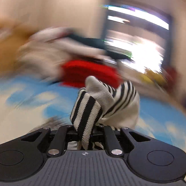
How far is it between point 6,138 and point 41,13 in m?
1.949

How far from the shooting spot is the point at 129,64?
217.0 centimetres

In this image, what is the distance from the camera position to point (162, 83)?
1.406 m

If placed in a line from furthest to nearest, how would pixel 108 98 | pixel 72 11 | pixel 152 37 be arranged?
pixel 152 37 > pixel 72 11 > pixel 108 98

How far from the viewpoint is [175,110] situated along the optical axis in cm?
98.8

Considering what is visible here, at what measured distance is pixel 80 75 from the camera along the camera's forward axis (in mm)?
920

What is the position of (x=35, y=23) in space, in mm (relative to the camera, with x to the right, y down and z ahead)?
(-910, -1146, 1286)

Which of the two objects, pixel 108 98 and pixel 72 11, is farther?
pixel 72 11

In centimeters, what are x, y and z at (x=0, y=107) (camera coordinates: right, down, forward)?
(-50.8, 7.7, 42.0)

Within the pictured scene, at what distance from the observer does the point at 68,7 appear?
131.8cm

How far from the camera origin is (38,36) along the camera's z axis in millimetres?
959

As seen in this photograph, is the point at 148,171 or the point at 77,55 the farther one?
the point at 77,55

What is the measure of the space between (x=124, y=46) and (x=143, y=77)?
110.6cm

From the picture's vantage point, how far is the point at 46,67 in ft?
3.062

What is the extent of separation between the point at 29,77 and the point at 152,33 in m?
2.594

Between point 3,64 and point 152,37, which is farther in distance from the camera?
point 152,37

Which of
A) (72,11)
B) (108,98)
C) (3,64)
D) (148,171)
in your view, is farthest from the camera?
(72,11)

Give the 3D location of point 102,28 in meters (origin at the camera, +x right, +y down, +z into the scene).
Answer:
(0.202, -1.274, 1.845)

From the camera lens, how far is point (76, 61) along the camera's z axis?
984 millimetres

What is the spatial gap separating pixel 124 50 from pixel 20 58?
2023mm

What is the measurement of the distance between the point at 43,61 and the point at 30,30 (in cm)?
68.0

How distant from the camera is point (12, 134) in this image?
0.968ft

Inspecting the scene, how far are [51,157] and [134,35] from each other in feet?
8.560
